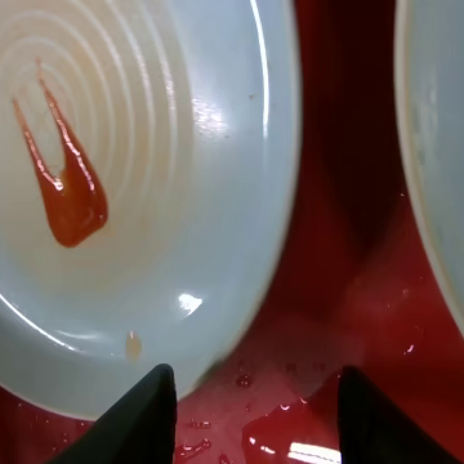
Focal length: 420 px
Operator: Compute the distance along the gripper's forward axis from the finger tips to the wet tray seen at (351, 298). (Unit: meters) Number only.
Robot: 0.015
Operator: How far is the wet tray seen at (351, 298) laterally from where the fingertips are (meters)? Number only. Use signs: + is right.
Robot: 0.023
